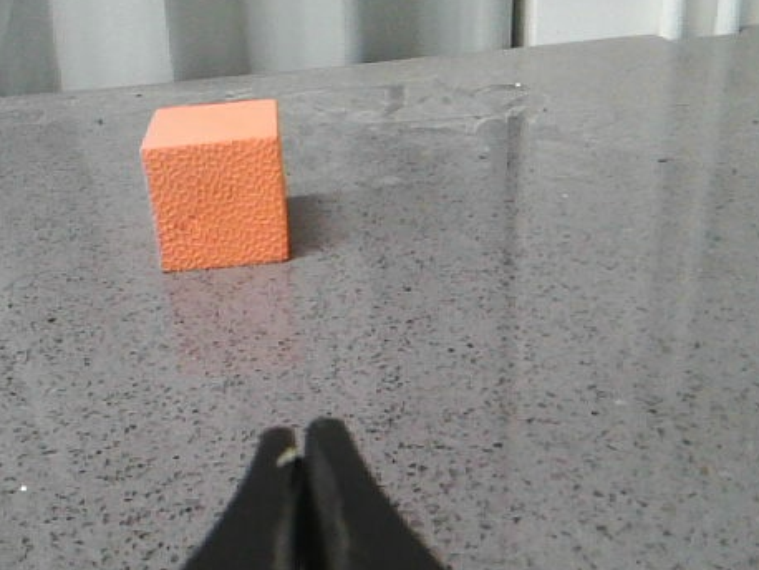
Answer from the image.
Input: For a two-finger grasp, how wide is the orange cube?
A: 4 inches
B: 2 inches
Output: B: 2 inches
